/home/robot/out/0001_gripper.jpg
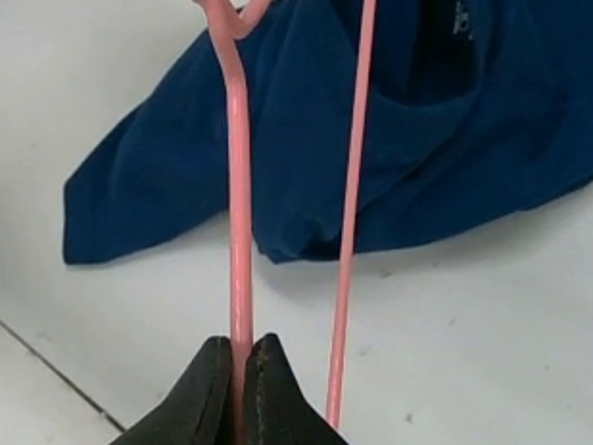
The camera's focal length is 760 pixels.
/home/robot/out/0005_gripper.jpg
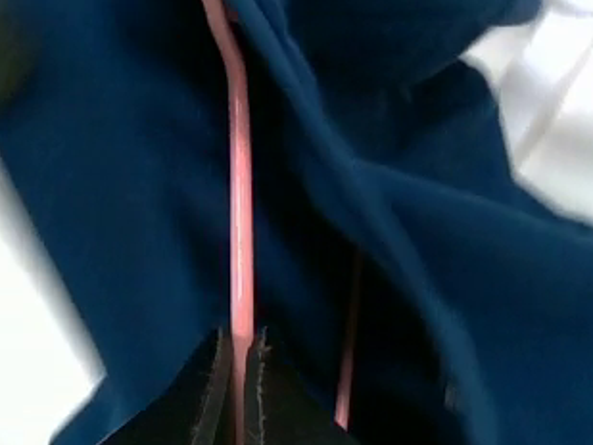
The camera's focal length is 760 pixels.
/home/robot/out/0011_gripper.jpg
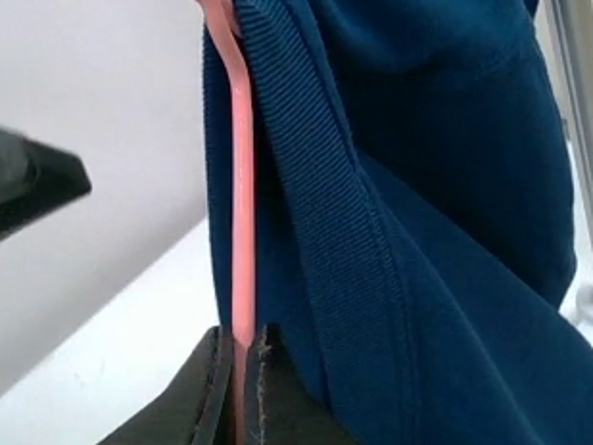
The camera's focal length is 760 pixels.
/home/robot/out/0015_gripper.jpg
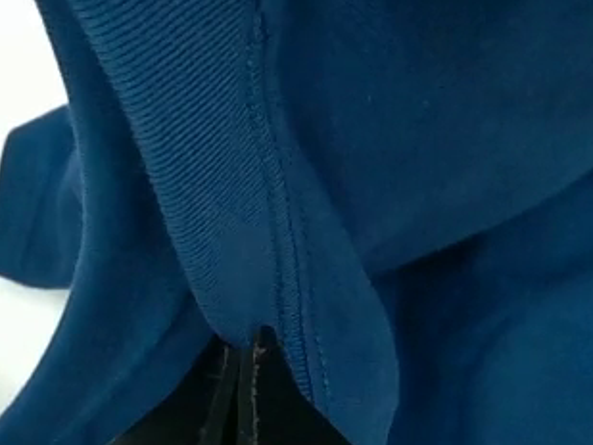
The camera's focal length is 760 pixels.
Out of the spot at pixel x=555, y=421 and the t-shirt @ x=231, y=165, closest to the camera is the t-shirt @ x=231, y=165.
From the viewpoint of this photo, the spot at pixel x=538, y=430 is 23 centimetres away.
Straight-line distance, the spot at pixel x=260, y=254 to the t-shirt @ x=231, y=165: 2 centimetres.
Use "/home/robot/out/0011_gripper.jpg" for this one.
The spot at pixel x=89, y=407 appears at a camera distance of 70 centimetres.
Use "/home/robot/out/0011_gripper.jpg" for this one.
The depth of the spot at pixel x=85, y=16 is 82 centimetres.
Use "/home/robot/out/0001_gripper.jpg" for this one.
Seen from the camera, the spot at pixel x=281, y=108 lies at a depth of 40 centimetres.
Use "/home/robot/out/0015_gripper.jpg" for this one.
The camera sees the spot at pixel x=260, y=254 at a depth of 13 centimetres.
